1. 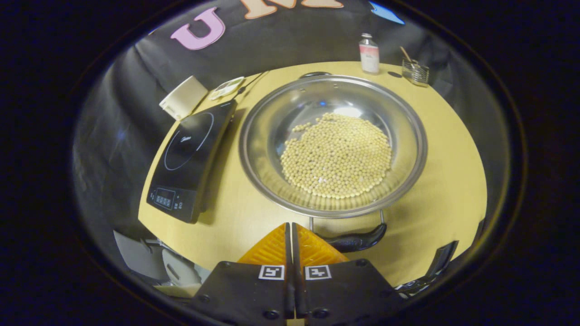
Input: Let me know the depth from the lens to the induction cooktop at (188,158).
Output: Depth: 25.7 centimetres.
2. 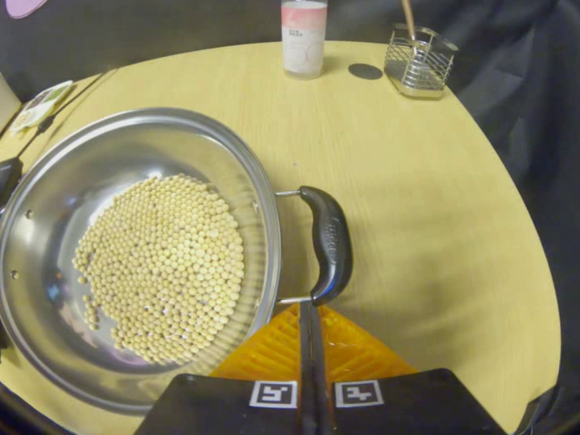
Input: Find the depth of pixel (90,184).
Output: Depth: 22.8 centimetres.
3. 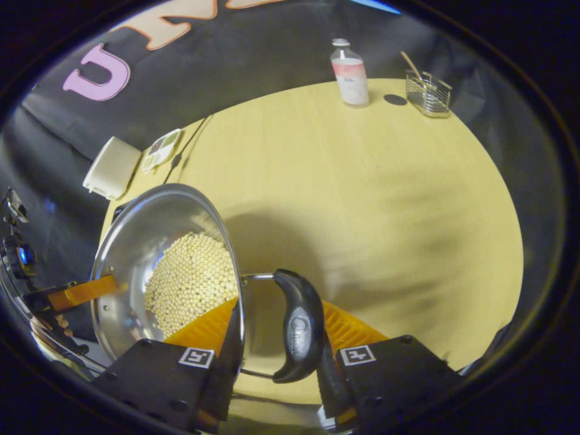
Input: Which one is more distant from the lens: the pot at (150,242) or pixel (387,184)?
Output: Pixel (387,184) is farther.
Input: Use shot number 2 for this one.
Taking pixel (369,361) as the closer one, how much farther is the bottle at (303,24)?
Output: It's 17.2 centimetres deeper.
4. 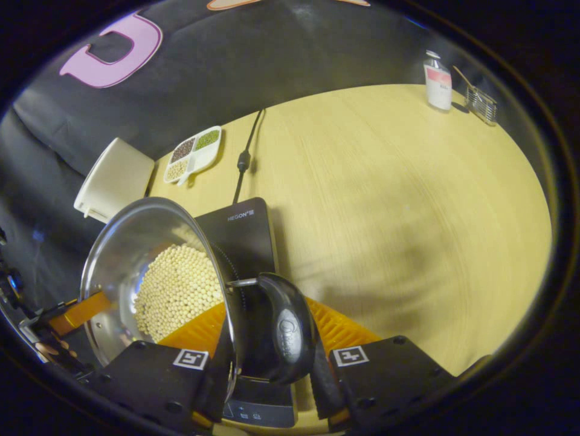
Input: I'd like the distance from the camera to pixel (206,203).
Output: The depth is 30.7 centimetres.
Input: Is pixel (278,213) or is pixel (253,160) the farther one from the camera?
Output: The farther one is pixel (253,160).
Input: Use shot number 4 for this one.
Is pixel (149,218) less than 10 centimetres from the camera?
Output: no
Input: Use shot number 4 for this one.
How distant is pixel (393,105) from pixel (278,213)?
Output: Just about 36.2 centimetres.
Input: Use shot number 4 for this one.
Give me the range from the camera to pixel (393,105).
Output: The camera is 30.5 centimetres from pixel (393,105).
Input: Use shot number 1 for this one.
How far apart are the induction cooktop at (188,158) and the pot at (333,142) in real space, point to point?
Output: Looks like 29.2 centimetres.
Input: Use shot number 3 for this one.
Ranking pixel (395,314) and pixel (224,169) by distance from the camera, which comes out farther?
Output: Pixel (224,169) is further.
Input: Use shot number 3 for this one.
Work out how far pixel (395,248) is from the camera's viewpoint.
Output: 22.4 centimetres or so.
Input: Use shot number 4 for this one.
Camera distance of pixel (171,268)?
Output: Close to 19.5 centimetres.
